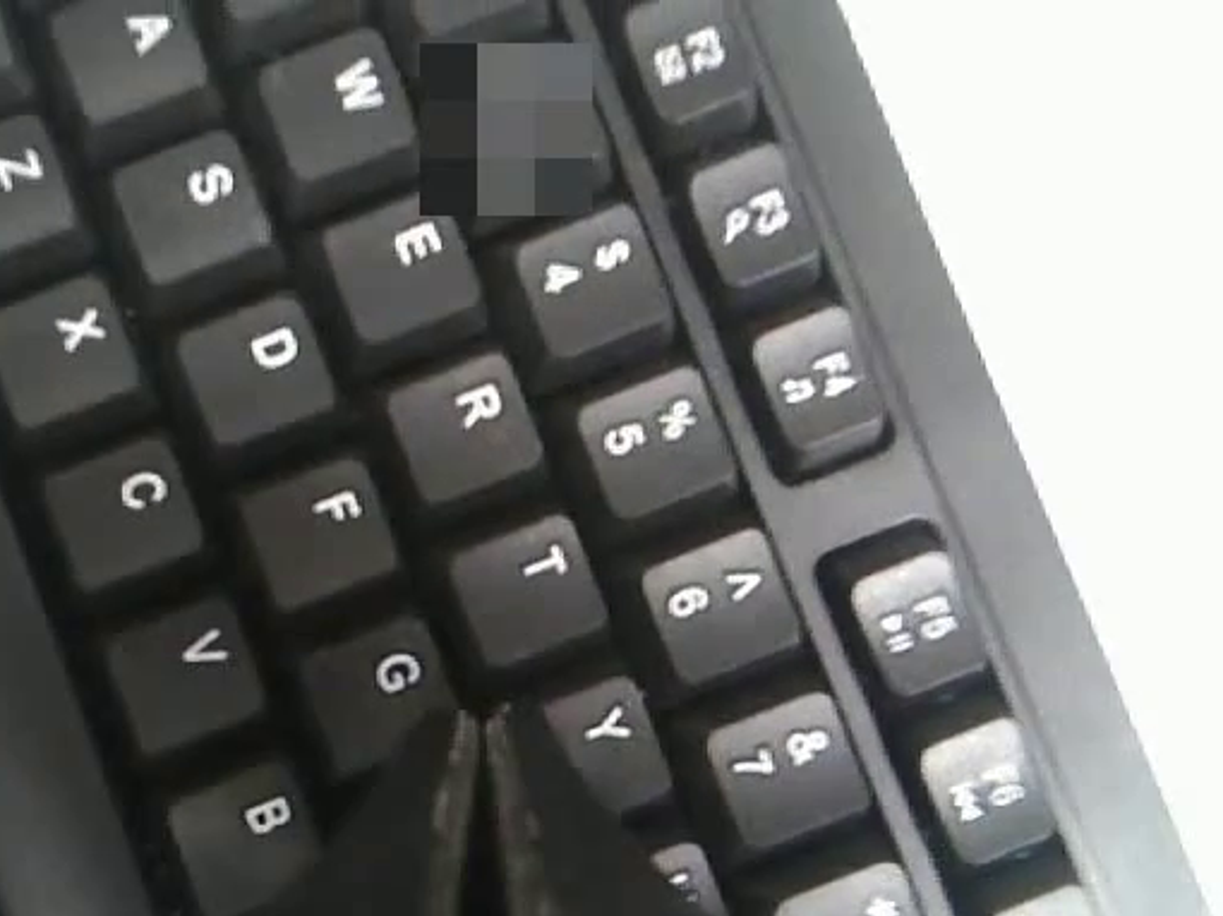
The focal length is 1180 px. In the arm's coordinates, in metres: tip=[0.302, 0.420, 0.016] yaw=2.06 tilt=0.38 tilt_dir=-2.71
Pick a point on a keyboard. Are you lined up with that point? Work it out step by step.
Keyboard: at (149, 461)
Spot straight below the gripper: (476, 841)
Gap right in the picture ≈ -0.036 m
Gap up in the picture ≈ 0.041 m
Picture right, in the arm's axes = (cos(yaw), sin(yaw)) = (cos(2.06), sin(2.06)) = (-0.470, 0.883)
Picture up, in the arm's axes = (-sin(yaw), cos(yaw)) = (-0.883, -0.470)
Move = gap right × picture right + gap up × picture up = -0.036 × (-0.470, 0.883) + 0.041 × (-0.883, -0.470) = (-0.019, -0.051) m
New position = tip + move = (0.302, 0.420) + (-0.019, -0.051) = (0.283, 0.369) m
Length of the move = √((-0.019)² + (-0.051)²) = 0.054 m
Lined up (within 0.02 m)? 0.054 ≥ 0.02, so no
